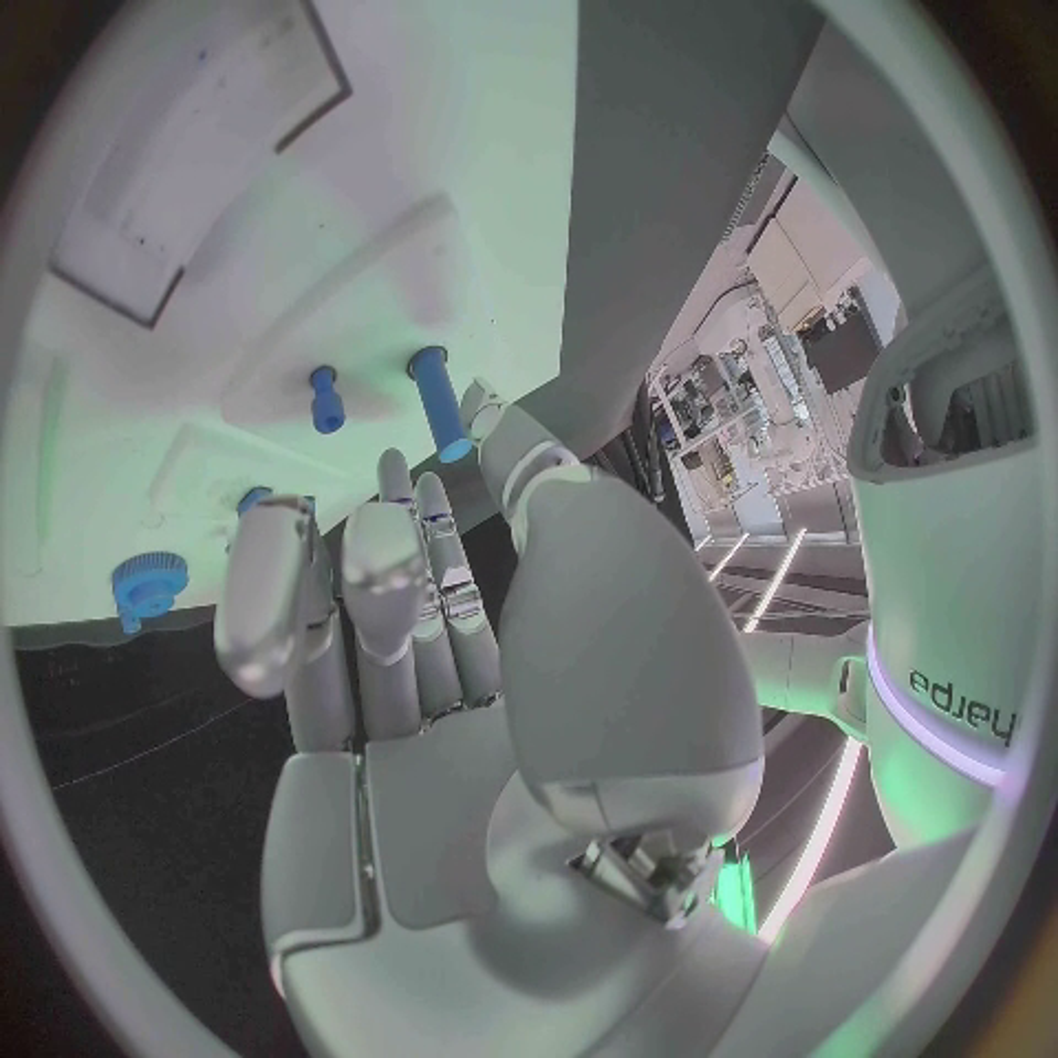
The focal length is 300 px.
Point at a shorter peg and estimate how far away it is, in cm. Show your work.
Position in the image: (327, 397)
Opposite edges: (320, 367), (331, 433)
Span in the image = sqrt((331 - 320)**2 + (433 - 367)**2) = 67 px
Real span ~ 2.4 cm
Depth = focal length * real span / span in the image = 300 * 2.4 / 67 = 10.7 cm
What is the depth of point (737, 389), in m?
2.68
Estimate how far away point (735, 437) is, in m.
2.83
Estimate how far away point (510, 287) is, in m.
0.13
